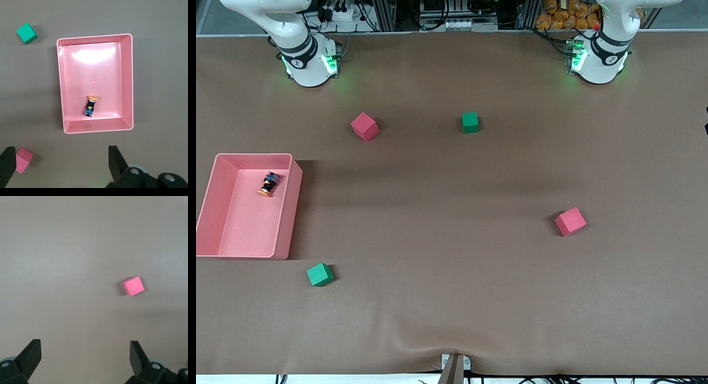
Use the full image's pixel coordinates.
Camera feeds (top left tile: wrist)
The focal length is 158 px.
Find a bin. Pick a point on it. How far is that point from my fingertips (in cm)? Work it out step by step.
Where the fingertips would meet: pixel (62, 148), depth ≈ 16.4 cm
Bin: pixel (63, 94), depth ≈ 55.8 cm
Forward = object depth - fingertip depth = 55.8 - 16.4 = 39.4 cm
Right of the fingertips ≈ -2.3 cm
Down from the fingertips ≈ -4.6 cm
Distance = √(forward² + right² + down²) = √(39.4² + (-2.3)² + (-4.6)²) = 39.7 cm
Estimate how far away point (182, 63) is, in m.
0.601
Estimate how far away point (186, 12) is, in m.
0.571
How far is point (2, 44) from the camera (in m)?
0.600
